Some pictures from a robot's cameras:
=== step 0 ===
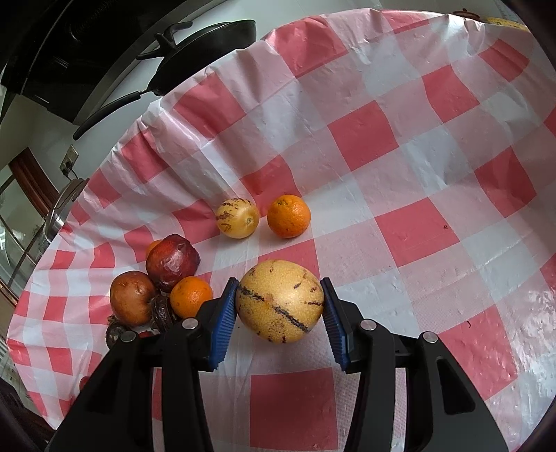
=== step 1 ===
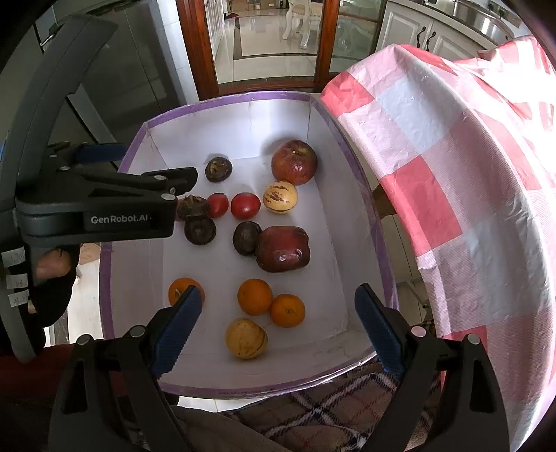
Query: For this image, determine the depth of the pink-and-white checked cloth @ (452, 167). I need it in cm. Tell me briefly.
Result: About 9 centimeters.
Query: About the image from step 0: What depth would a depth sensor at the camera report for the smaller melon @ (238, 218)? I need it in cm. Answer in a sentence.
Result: The camera is 21 centimeters from the smaller melon @ (238, 218).
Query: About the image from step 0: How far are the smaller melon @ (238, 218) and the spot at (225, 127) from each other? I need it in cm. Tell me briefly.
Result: About 9 centimeters.
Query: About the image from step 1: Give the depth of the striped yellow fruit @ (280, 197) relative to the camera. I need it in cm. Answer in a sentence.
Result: I'd estimate 26 centimeters.
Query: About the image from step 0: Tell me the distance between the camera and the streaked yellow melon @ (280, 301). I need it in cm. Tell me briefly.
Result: Looks like 9 centimeters.
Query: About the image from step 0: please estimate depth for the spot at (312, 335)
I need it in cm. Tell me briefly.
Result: 13 centimeters, roughly.
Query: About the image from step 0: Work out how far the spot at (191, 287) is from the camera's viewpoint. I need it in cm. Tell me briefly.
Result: 17 centimeters.
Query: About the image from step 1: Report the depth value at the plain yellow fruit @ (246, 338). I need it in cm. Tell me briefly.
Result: Close to 19 centimeters.
